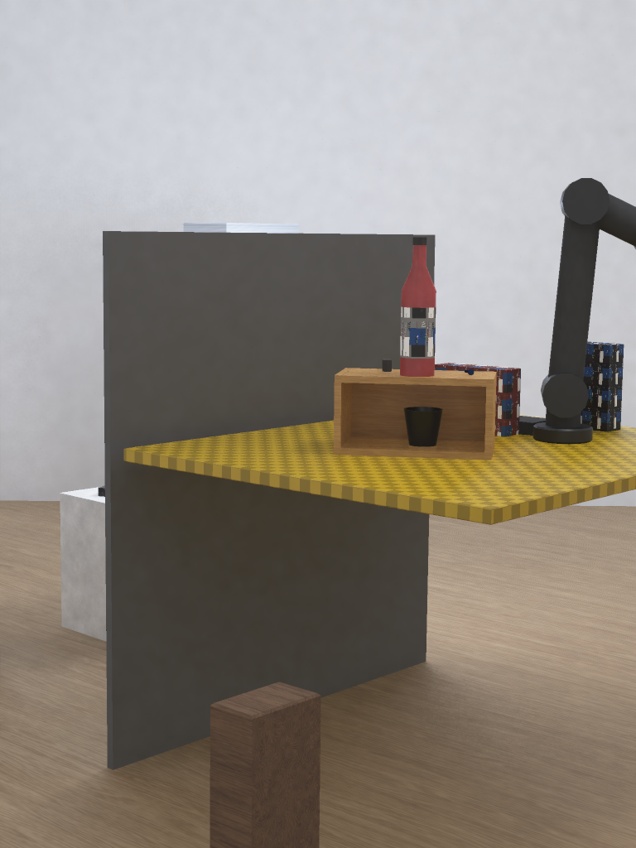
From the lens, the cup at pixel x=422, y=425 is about 3.2 metres away.
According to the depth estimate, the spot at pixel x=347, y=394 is 3.2 metres from the camera.
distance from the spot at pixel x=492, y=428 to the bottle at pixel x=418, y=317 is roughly 0.3 metres
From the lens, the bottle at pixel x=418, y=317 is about 3.1 metres away.
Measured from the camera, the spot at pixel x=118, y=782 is 3.3 metres away.
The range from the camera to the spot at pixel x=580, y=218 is 3.3 metres.
